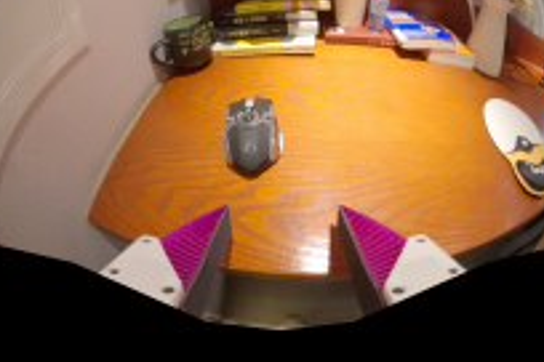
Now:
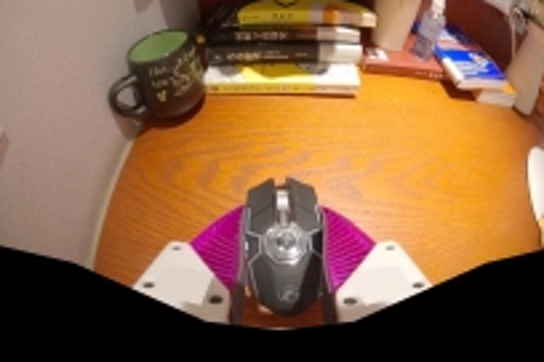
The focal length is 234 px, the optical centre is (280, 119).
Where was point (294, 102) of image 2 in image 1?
[270, 59]
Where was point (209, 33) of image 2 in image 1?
[216, 20]
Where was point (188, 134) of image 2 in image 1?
[199, 77]
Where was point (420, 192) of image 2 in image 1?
[351, 104]
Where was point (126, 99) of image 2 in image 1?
[161, 55]
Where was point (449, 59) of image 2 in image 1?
[398, 29]
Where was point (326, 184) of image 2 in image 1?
[281, 96]
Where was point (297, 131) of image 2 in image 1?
[268, 73]
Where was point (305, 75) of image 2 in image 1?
[278, 42]
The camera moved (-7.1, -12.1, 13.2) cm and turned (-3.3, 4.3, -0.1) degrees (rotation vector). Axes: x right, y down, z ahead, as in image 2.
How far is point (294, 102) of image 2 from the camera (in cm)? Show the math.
Match in image 1: (270, 59)
Lens distortion: small
Corrected for the turn = (270, 59) rotated by (3.3, -4.3, 0.1) degrees = (252, 44)
Disparity in y = 44 − 102 = -58 px
Pixels from centre = 44 − 119 = -75 px
Depth = (focal length × move down − pixels from centre × move ahead) / disparity = (234 × (-12.1) − (-75) × 13.2) / (-58) = (-2831.4 − (-990)) / (-58) = -1841.4 / (-58) = 31.7 cm
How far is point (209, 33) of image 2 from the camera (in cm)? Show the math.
Match in image 1: (216, 20)
Lens distortion: too large to triangulate
Depth by eye ≈ 31.4 cm
